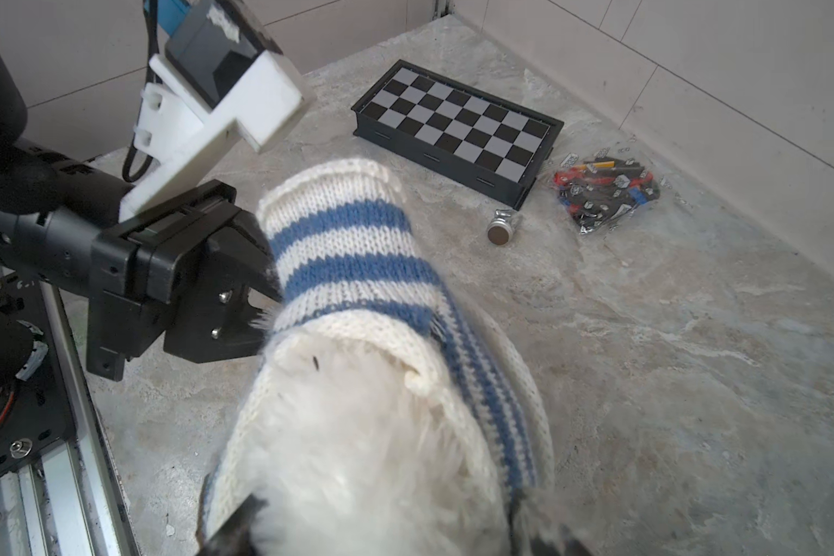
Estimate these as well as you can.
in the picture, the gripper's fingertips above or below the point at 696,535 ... above
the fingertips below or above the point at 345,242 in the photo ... below
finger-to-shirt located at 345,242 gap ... 6.6 cm
